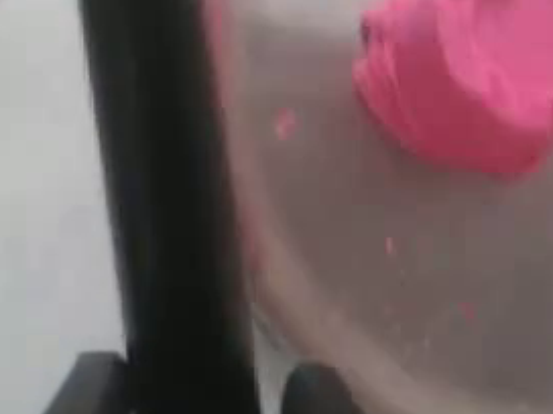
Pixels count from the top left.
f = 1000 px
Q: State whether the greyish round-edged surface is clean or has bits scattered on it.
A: It has small pink bits scattered on it.
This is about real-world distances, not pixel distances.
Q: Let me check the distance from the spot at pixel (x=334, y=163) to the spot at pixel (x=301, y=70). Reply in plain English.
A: roughly 33 mm
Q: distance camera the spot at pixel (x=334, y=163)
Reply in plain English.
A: 323 mm or so.
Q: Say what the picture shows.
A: The picture shows a blurry view of a black bar beside a greyish, round-edged surface holding a bright pink lump and a few pink specks.
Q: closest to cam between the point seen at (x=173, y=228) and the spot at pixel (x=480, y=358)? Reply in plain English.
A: The point seen at (x=173, y=228), by the look of it.
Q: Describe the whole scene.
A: A blurry close-up shows a thick black bar running down the left side, in front of a pale background. To the right is a greyish, round-edged surface with a bright pink lump at the top and small pink bits scattered over it. Two dark shapes, probably the gripper's fingertips, poke in at the bottom edge.
